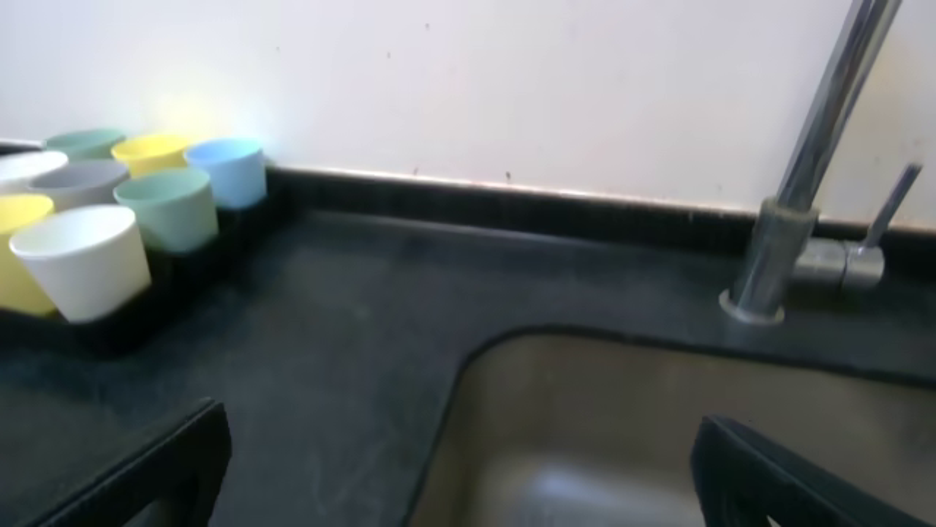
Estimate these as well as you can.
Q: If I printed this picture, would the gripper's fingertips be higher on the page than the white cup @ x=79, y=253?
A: no
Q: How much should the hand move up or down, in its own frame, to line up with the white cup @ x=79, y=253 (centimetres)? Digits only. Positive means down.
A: +6.9
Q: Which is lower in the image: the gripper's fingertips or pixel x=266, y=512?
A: pixel x=266, y=512
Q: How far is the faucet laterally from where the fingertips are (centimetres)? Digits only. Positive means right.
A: +23.1
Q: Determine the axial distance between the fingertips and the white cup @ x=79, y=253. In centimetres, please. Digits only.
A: 20.7
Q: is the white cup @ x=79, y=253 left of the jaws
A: yes
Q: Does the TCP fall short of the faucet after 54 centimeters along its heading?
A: no
